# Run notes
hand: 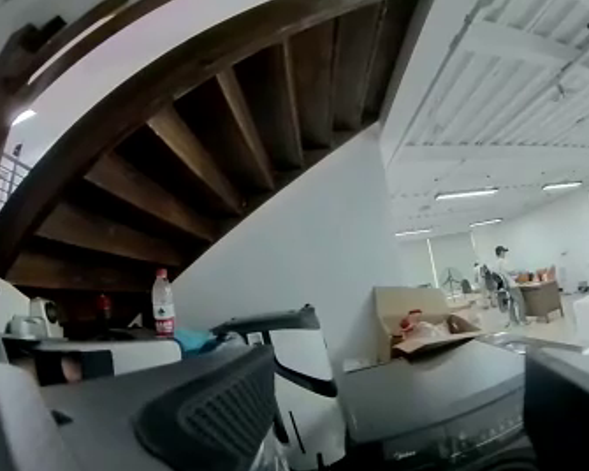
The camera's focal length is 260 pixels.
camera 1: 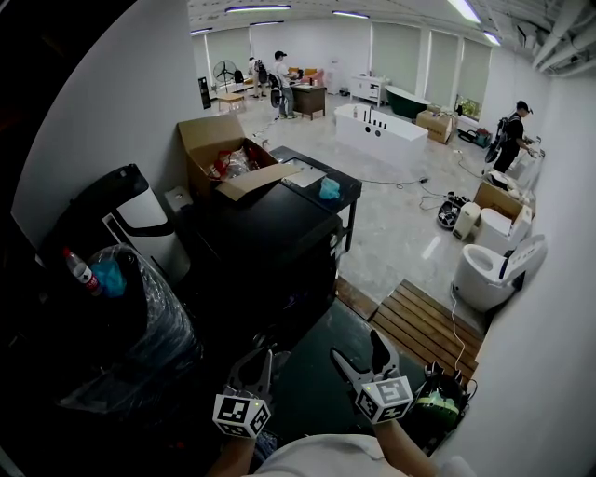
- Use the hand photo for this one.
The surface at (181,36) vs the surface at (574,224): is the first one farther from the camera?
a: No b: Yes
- a
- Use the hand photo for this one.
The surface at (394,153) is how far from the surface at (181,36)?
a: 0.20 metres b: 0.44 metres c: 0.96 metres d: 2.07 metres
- d
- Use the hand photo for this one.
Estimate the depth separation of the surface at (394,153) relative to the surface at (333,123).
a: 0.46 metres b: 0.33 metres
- a
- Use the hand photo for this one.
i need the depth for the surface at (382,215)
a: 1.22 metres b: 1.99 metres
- b
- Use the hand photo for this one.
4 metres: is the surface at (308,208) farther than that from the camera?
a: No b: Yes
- a
